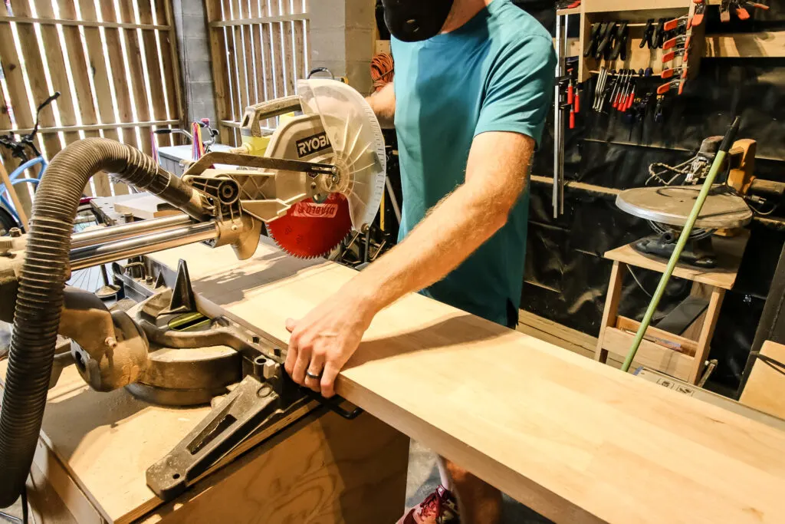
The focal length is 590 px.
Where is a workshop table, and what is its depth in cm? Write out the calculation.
Pixel: (658, 339)
Edge pixels: (600, 361), (748, 238)
Apparent size = √((748 − 600)² + (361 − 238)²) = 192 px
Physical size ≈ 48.6 cm
Depth = focal length × physical size / apparent size = 590 × 48.6 / 192 = 149.3 cm
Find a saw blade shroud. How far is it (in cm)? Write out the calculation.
Pixel: (352, 164)
Edge pixels: (320, 255), (353, 89)
Apparent size = √((353 − 320)² + (255 − 89)²) = 169 px
Physical size ≈ 26.8 cm
Depth = focal length × physical size / apparent size = 590 × 26.8 / 169 = 93.6 cm
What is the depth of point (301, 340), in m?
0.647
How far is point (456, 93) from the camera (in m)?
0.897
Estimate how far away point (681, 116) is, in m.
1.678
